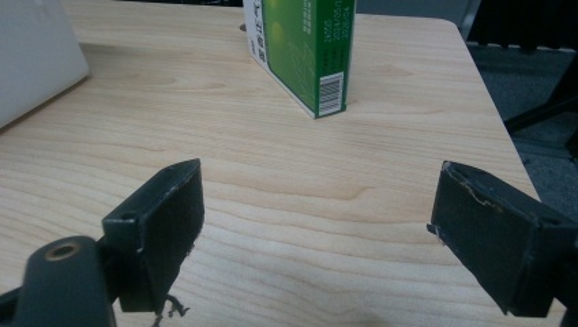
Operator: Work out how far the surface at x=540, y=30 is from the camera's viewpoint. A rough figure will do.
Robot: 68 inches.
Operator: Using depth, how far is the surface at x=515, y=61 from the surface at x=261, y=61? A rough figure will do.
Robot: 82 inches.
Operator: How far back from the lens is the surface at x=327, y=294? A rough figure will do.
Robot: 5 inches.
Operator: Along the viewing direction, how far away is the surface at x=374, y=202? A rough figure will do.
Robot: 6 inches.
